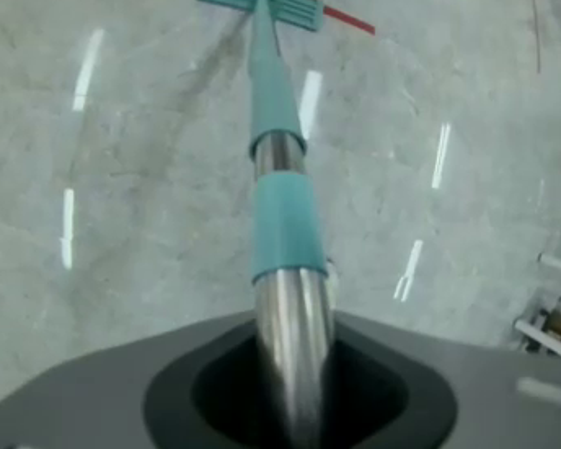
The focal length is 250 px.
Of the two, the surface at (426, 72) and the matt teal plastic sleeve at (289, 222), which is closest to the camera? matt teal plastic sleeve at (289, 222)
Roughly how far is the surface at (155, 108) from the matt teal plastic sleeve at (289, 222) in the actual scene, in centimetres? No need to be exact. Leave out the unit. 58
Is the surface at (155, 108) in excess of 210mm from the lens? Yes.
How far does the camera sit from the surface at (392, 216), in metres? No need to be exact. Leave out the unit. 0.74
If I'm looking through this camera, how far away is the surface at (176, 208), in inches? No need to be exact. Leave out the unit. 23
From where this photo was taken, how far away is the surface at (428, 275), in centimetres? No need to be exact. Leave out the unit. 85
